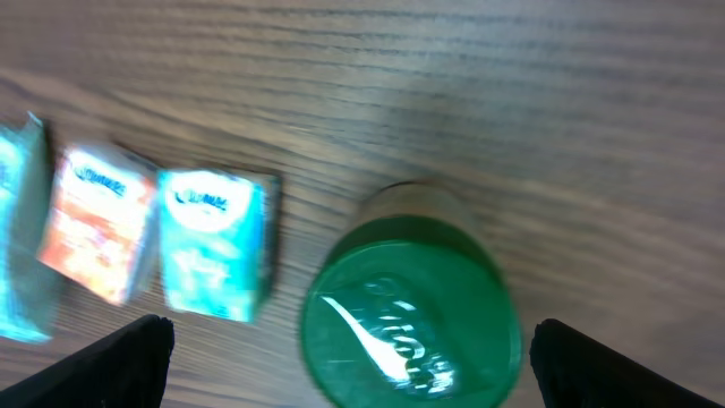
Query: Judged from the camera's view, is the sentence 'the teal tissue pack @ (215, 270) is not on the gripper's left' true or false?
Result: False
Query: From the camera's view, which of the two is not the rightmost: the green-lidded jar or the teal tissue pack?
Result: The teal tissue pack
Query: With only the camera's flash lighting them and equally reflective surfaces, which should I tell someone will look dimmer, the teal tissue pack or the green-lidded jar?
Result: The teal tissue pack
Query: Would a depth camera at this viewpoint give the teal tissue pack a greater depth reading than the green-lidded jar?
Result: Yes
